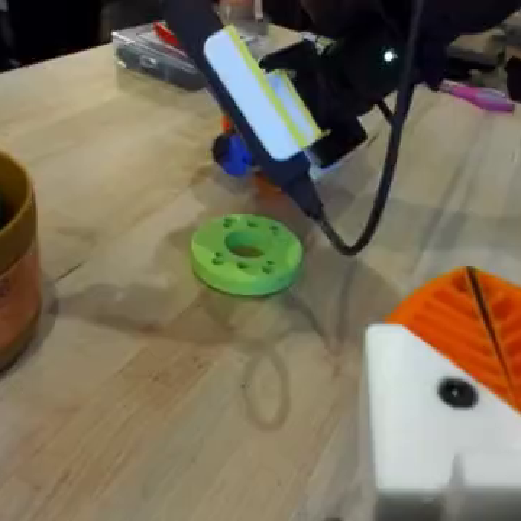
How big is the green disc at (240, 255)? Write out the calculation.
Actual size ≈ 8.6 cm
Edge pixels: (191, 255), (301, 255)
Size in pixels = 301 - 191 = 110 px
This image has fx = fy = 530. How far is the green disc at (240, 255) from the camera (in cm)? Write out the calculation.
Distance = focal length × actual size / size in pixels = 530 × 8.6 / 110 = 41.4 cm
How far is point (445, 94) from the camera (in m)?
0.877
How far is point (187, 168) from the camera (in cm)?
54.0
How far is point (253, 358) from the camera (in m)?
0.361
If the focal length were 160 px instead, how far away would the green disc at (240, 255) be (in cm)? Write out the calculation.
Distance = focal length × actual size / size in pixels = 160 × 8.6 / 110 = 12.5 cm
